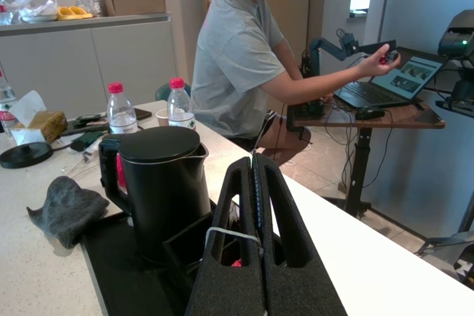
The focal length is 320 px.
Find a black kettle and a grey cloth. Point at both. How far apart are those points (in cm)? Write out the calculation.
Black kettle: pixel (162, 151), depth ≈ 43.1 cm
Grey cloth: pixel (75, 205), depth ≈ 62.0 cm
Difference across the image ≈ 22.9 cm
Depth difference = 62.0 − 43.1 = 18.9 cm
Distance = √(difference across the image² + depth difference²) = √(22.9² + 18.9²) = 29.7 cm
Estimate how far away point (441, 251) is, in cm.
122.3
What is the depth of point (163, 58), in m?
2.177
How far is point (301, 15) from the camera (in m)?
2.942
